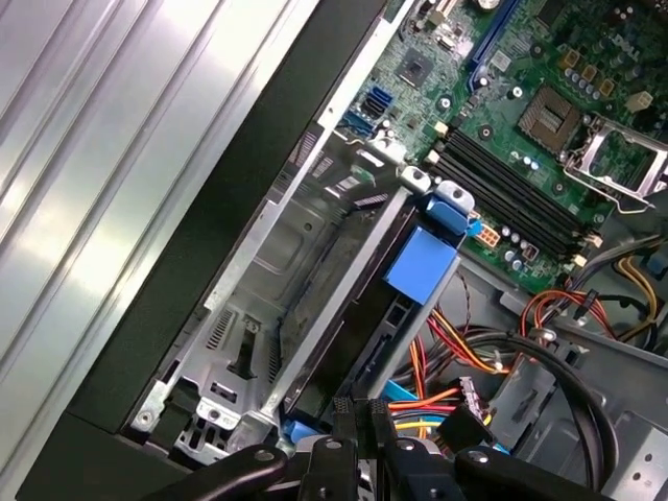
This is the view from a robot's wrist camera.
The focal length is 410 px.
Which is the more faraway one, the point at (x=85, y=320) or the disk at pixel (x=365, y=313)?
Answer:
The point at (x=85, y=320).
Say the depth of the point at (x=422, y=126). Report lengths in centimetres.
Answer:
30.9 cm.
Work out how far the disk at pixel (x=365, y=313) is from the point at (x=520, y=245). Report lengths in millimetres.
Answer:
199 mm.
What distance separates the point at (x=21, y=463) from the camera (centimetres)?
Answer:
30.6 cm.
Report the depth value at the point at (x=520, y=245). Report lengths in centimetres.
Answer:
31.9 cm.
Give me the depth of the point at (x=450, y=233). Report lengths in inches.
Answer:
6.8 in.
